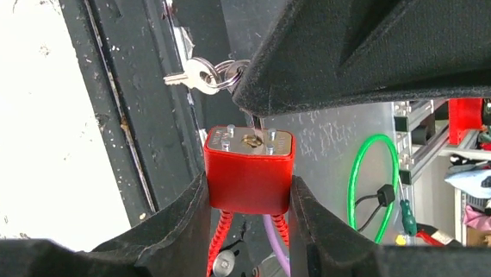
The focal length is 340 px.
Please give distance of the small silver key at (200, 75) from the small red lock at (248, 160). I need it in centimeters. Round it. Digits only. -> 3
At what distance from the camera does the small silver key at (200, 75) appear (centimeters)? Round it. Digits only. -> 12
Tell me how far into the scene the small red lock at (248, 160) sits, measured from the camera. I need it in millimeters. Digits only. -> 119
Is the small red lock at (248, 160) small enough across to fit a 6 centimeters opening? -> yes
